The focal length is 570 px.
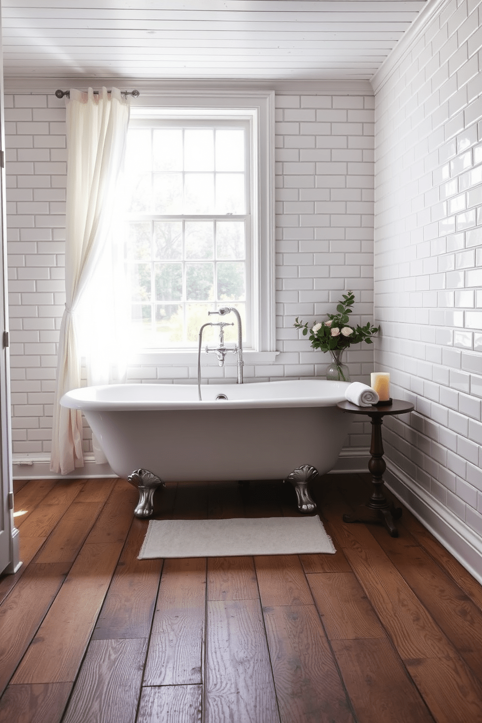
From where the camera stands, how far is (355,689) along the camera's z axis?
180cm

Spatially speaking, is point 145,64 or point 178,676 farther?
point 145,64

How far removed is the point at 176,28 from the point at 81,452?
2.79 m

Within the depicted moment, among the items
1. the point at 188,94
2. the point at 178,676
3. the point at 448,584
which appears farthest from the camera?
the point at 188,94

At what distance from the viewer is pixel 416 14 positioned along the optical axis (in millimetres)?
3131

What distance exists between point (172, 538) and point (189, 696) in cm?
128

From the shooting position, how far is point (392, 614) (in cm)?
226

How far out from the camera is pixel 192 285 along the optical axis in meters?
4.34

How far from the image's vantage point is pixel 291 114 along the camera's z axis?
13.6 feet

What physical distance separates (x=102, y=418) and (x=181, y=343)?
124cm

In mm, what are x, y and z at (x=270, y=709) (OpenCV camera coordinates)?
(89, 1041, 1721)

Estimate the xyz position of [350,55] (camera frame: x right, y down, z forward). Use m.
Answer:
(0.70, -1.97, 3.69)

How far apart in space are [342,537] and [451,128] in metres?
2.15

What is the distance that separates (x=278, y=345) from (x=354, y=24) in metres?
2.08

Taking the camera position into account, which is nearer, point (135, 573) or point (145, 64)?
point (135, 573)

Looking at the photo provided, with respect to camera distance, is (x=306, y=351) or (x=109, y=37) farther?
(x=306, y=351)

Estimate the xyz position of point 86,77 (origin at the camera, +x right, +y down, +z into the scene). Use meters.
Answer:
(-1.08, -1.99, 4.03)

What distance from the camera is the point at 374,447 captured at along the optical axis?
10.6ft

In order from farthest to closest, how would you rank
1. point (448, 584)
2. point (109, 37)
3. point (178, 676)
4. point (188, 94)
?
point (188, 94), point (109, 37), point (448, 584), point (178, 676)

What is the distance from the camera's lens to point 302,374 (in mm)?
4270

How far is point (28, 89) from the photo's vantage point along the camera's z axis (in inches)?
159

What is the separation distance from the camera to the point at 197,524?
3254mm

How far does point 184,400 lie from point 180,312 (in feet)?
2.49
